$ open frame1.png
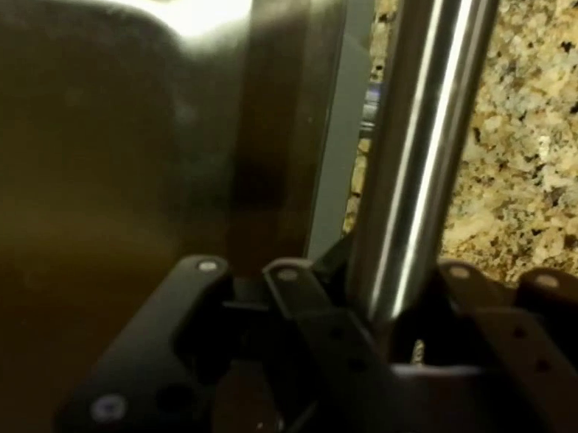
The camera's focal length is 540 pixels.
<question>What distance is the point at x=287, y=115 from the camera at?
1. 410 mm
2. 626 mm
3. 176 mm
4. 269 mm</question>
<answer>3. 176 mm</answer>
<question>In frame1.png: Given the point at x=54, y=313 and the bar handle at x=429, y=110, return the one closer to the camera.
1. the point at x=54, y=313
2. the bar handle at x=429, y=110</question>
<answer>2. the bar handle at x=429, y=110</answer>
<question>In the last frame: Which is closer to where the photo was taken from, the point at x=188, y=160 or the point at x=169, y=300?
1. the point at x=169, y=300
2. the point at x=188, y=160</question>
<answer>1. the point at x=169, y=300</answer>
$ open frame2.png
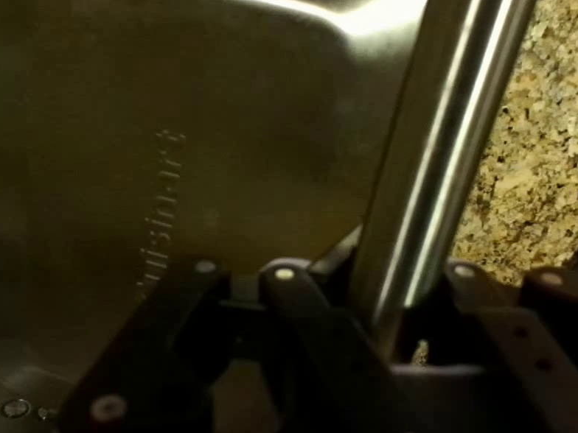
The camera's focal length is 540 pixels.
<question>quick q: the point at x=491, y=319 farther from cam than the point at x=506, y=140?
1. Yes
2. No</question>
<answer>2. No</answer>
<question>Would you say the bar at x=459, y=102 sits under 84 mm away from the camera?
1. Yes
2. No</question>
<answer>2. No</answer>
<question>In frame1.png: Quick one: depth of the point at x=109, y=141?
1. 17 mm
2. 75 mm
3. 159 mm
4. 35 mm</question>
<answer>3. 159 mm</answer>
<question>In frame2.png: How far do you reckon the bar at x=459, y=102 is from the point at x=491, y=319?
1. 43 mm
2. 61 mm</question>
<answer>1. 43 mm</answer>
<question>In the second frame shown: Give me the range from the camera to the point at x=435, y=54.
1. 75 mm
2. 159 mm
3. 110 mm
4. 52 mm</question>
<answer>3. 110 mm</answer>
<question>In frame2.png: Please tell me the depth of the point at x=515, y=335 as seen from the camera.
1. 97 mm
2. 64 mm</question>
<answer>1. 97 mm</answer>
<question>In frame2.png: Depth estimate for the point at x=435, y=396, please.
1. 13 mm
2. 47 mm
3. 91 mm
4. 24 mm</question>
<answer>3. 91 mm</answer>
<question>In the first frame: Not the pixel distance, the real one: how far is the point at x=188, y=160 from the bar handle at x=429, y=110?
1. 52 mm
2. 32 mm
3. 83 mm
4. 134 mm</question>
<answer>3. 83 mm</answer>
